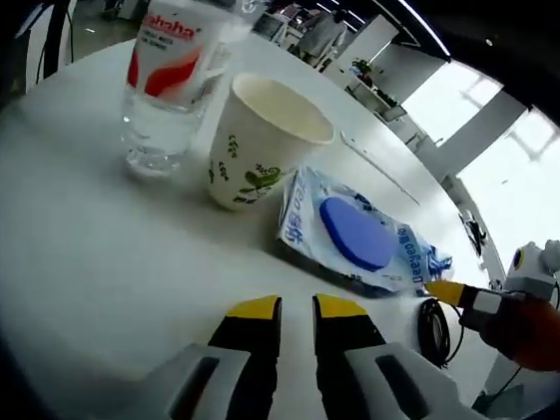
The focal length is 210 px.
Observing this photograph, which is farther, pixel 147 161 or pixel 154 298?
pixel 147 161

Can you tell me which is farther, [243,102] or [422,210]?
[422,210]

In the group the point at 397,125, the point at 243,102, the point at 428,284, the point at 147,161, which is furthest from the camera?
the point at 397,125

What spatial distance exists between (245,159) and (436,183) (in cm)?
125.5

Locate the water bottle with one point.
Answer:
[172, 76]

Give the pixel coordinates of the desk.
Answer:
(63, 235)

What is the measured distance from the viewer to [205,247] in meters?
0.127

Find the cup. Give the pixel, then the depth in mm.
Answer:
[256, 141], 98 mm

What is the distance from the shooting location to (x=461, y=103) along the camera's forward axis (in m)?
2.186

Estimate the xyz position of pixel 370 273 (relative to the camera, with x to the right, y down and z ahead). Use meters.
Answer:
(0.088, 0.063, 0.186)

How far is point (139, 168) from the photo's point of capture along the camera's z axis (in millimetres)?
121

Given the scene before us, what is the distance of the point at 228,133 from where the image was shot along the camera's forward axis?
0.103m

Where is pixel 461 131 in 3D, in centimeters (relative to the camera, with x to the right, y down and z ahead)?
(271.4, -118.8, 212.3)

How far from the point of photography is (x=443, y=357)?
6.08 inches

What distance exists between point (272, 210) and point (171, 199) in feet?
0.269

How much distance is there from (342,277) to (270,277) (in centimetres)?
7.3

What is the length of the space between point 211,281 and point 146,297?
42 mm

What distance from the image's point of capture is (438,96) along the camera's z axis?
266.7cm

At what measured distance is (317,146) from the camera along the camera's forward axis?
0.348 feet

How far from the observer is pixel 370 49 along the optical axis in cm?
399.4
